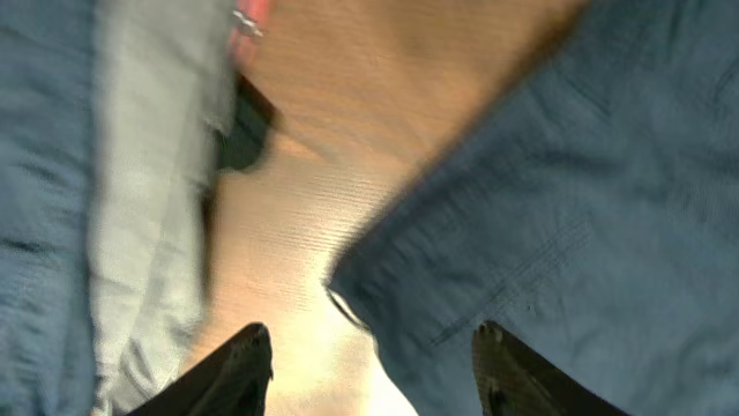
Prompt: Panning which way, right or left, would bring the navy cloth at x=560, y=236 through the centre of the view before it exits? Return JSON.
Response: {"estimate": "right"}

Prompt: Suppose the right side of the image were blacked out. Would the part of the grey cloth at x=165, y=69 be hidden? Return JSON.
Response: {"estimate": "no"}

